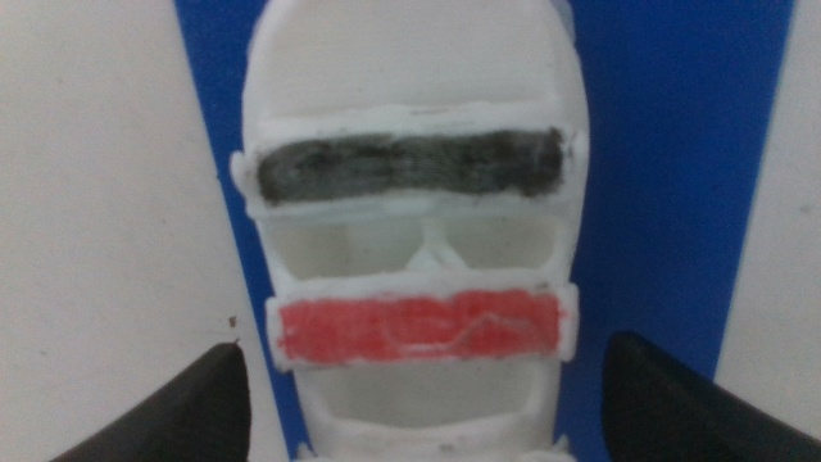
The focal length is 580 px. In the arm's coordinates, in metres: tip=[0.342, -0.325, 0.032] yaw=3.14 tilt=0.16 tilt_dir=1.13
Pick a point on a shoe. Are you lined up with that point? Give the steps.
Shoe: at (411, 167)
Spot straight below the gripper: (436, 311)
Error right in the picture ≈ -0.002 m
Error up in the picture ≈ 0.050 m
Picture right, in the arm's axes = (cos(yaw), sin(yaw)) = (cos(3.14), sin(3.14)) = (-1.000, 0.002)
Picture up, in the arm's axes = (-sin(yaw), cos(yaw)) = (-0.002, -1.000)
Move = error right × picture right + error up × picture up = -0.002 × (-1.000, 0.002) + 0.050 × (-0.002, -1.000) = (0.002, -0.050) m
Goal = tip + move = (0.342, -0.325) + (0.002, -0.050) = (0.344, -0.375) m
Length of the move = √(0.002² + (-0.050)²) = 0.050 m
Lined up (within 0.02 m)? 0.050 ≥ 0.02, so no
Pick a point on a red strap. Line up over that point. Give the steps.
Red strap: at (423, 347)
Spot straight below the gripper: (436, 311)
Error right in the picture ≈ -0.001 m
Error up in the picture ≈ 0.024 m (measured parallel to the ground, though from here the point appears below the landing spot)
Picture right, in the arm's axes = (cos(yaw), sin(yaw)) = (cos(3.14), sin(3.14)) = (-1.000, 0.002)
Picture up, in the arm's axes = (-sin(yaw), cos(yaw)) = (-0.002, -1.000)
Move = error right × picture right + error up × picture up = -0.001 × (-1.000, 0.002) + 0.024 × (-0.002, -1.000) = (0.001, -0.024) m
Goal = tip + move = (0.342, -0.325) + (0.001, -0.024) = (0.343, -0.349) m
Length of the move = √(0.001² + (-0.024)²) = 0.024 m
Lined up before moving (within 0.02 m)? 0.024 ≥ 0.02, so no
